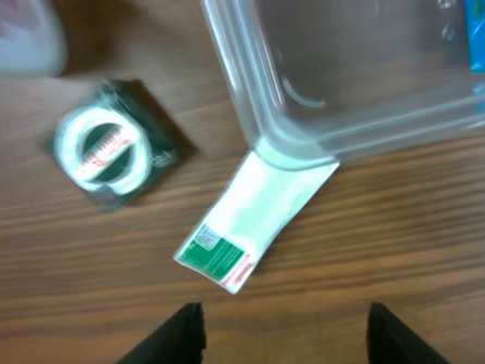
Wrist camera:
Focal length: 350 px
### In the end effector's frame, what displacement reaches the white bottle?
0.15 metres to the left, 0.07 metres up, 0.12 metres forward

